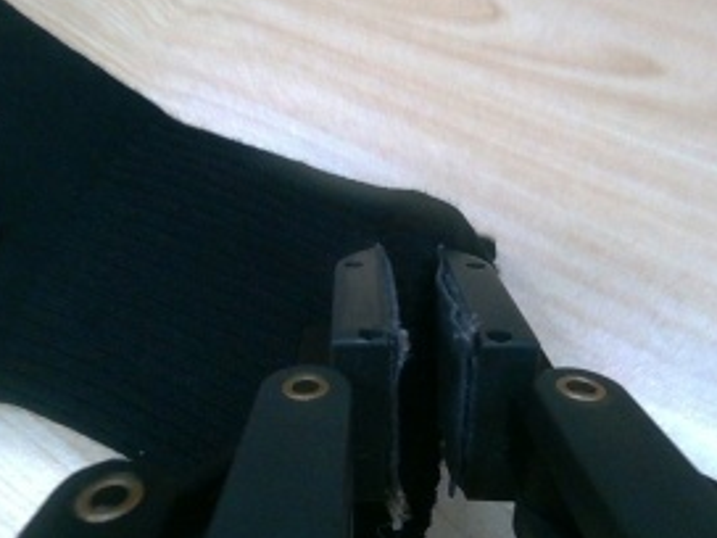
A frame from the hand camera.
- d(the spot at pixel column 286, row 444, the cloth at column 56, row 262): 9.3 cm
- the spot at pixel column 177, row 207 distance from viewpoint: 13.6 cm
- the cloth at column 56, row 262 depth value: 12.8 cm
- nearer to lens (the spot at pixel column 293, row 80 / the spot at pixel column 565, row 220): The spot at pixel column 565, row 220
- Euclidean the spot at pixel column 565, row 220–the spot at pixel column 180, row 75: 12.1 cm
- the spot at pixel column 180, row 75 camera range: 17.5 cm
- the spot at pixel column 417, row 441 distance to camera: 9.3 cm
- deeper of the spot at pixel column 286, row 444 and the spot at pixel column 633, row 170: The spot at pixel column 633, row 170
